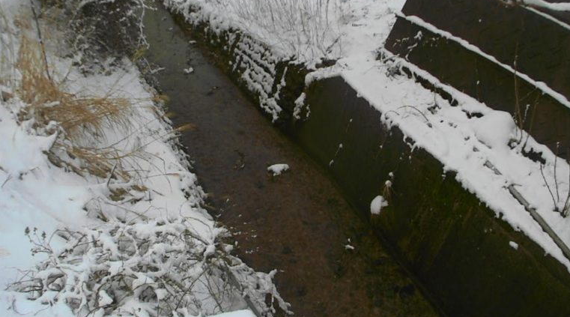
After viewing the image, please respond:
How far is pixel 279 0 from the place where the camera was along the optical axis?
5328 millimetres

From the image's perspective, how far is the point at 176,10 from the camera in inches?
282

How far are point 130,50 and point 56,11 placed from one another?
37.4 inches

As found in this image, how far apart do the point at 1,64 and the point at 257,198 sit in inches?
88.0

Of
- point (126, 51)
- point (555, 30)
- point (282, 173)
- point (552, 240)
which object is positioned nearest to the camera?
point (552, 240)

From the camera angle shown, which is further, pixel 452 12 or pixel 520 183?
pixel 452 12

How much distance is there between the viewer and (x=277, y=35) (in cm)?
504

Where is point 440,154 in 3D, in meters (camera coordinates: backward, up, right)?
(-2.97, 0.02, 1.00)

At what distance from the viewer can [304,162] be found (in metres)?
4.38

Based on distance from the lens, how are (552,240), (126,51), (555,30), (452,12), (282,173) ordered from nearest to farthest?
(552,240), (555,30), (452,12), (282,173), (126,51)

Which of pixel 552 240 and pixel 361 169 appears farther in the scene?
pixel 361 169

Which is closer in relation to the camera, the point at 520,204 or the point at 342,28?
the point at 520,204

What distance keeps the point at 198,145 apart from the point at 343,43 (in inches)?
68.5

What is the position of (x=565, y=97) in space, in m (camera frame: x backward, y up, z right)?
(-2.72, 0.36, 1.66)

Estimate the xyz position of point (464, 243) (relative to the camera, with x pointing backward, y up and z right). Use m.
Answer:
(-2.77, -0.51, 1.08)

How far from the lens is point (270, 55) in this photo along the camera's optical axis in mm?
4974

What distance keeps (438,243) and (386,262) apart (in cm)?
52

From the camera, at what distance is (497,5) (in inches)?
127

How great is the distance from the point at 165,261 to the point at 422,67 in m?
2.56

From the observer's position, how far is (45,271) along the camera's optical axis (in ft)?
6.70

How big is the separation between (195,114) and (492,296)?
3.46m

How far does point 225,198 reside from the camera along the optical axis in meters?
3.94

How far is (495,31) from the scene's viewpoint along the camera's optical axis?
3.22 metres
